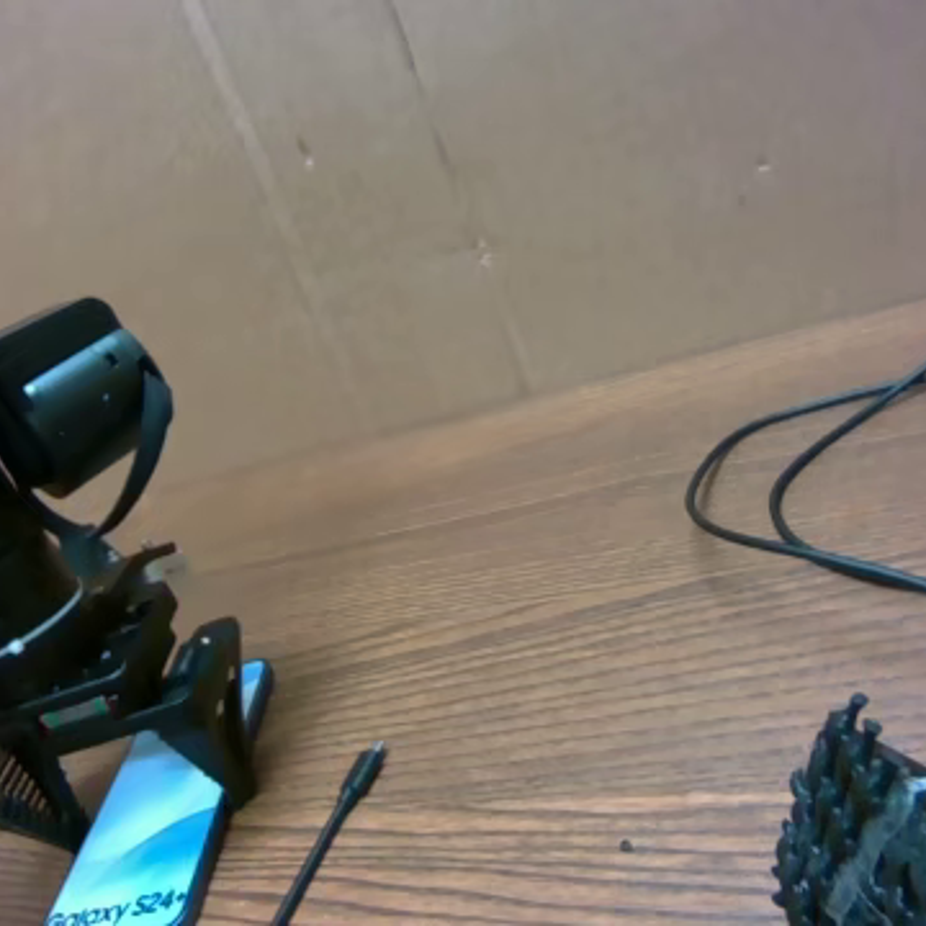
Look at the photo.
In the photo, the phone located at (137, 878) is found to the left of the gripper.
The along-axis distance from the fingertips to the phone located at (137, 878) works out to 6.6 inches.
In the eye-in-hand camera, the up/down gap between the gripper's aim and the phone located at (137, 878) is 9.0 inches down.
